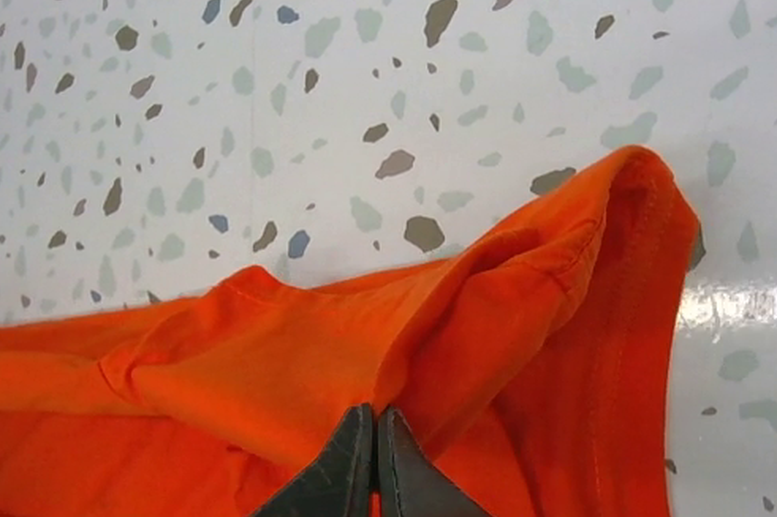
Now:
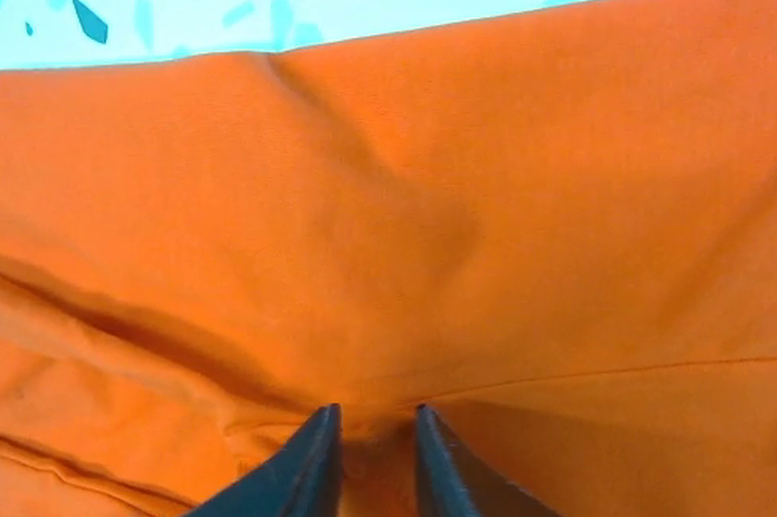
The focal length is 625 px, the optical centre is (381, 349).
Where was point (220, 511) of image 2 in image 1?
on the gripper
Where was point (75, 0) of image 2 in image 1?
[148, 292]
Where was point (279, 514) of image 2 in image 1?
on the gripper
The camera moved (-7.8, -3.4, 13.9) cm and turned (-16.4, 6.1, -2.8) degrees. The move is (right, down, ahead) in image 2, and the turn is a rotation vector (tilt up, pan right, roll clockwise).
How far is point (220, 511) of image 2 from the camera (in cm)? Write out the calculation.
In image 1: it moves with the camera, so can't triangulate
Depth ≈ 8.5 cm
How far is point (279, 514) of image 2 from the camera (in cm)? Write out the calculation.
In image 1: it moves with the camera, so can't triangulate
Depth ≈ 8.3 cm
